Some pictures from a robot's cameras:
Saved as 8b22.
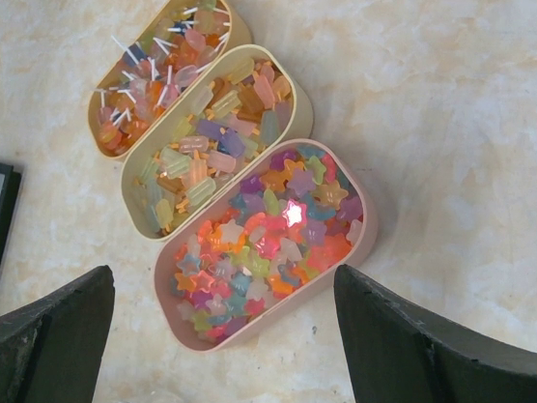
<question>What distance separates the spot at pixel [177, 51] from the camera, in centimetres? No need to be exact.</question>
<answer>40 centimeters</answer>
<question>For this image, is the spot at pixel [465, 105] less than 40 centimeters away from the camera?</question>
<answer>yep</answer>
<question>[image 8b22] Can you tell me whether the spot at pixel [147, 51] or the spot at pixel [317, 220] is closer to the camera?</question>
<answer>the spot at pixel [317, 220]</answer>
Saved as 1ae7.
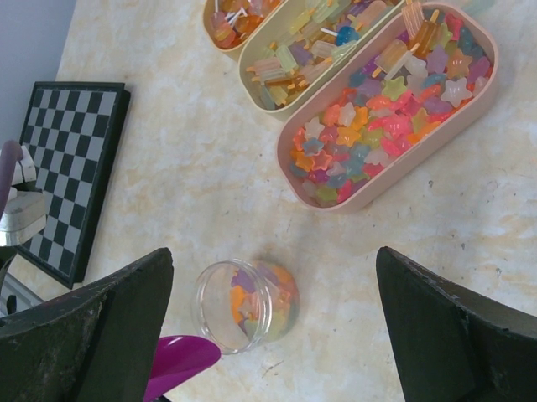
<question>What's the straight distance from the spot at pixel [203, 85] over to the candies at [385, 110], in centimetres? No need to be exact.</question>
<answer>26 centimeters</answer>
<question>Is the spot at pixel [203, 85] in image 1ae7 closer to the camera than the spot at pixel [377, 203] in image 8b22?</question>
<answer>nope</answer>
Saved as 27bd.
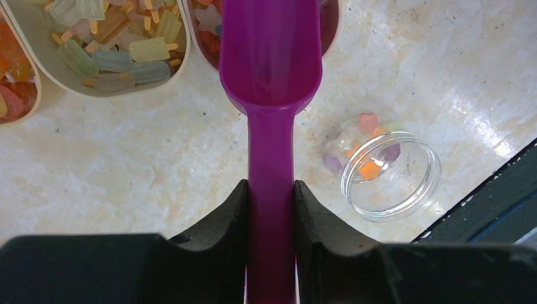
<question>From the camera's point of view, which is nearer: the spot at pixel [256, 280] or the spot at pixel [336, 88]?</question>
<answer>the spot at pixel [256, 280]</answer>
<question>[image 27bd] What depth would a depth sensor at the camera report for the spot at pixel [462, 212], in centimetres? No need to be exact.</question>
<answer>34 centimeters</answer>
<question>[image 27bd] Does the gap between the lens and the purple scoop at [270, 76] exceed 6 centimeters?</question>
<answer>yep</answer>
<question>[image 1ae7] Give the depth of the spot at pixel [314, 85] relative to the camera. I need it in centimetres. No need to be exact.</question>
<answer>33 centimeters</answer>
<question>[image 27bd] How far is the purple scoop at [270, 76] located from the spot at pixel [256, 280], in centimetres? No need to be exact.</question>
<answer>9 centimeters</answer>
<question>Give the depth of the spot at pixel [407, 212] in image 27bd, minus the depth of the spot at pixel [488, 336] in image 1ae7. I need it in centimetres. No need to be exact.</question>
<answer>26 centimeters</answer>
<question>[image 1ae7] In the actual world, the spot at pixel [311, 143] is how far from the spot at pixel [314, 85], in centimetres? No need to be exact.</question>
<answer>5 centimeters</answer>
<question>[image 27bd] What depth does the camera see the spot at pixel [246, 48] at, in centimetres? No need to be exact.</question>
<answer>12 centimeters</answer>
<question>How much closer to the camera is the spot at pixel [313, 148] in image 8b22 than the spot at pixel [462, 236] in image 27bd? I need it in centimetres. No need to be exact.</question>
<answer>5 centimeters</answer>
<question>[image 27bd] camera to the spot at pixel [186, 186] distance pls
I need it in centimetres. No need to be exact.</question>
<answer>28 centimeters</answer>
